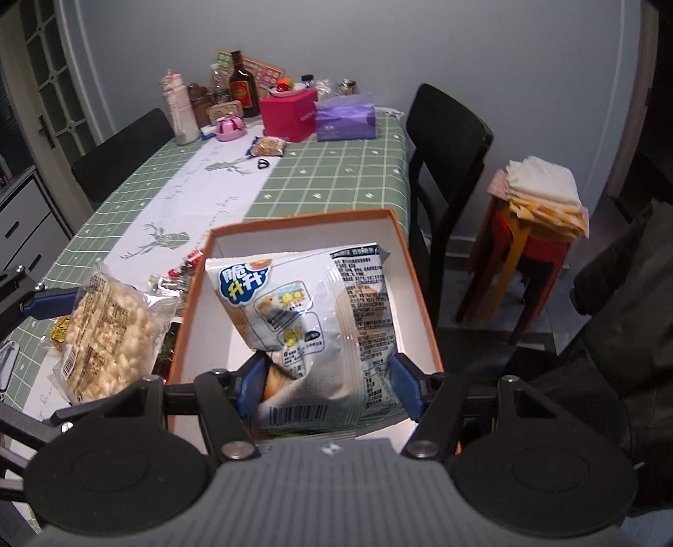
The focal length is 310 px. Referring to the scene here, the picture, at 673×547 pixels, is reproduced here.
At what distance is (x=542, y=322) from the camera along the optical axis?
3.757 feet

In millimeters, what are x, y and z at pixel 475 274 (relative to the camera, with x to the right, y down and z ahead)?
(512, -34, 1041)

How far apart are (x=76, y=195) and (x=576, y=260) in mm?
3145

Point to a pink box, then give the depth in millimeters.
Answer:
(288, 113), 696 millimeters

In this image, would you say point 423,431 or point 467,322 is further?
point 467,322

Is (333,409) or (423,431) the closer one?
(423,431)

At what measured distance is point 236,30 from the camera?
0.752 meters

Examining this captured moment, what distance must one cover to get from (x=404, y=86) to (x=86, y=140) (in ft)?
5.540

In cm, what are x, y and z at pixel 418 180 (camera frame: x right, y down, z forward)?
(24.4, -29.0, 83.0)

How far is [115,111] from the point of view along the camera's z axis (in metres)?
1.010

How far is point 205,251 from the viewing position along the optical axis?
0.327 metres

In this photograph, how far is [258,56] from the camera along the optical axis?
824mm

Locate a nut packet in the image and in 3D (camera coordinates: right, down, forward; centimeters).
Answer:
(270, 146), at (-14.8, -33.0, 69.8)

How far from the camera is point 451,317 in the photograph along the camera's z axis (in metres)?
1.194

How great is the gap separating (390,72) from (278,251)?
0.801 metres

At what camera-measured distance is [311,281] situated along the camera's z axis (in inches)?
5.04

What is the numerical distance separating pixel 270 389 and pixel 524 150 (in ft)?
3.896

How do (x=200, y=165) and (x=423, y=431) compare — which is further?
(x=200, y=165)

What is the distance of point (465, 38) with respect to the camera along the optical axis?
2.197ft

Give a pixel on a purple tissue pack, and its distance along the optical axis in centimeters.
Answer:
(344,119), 68.8 centimeters
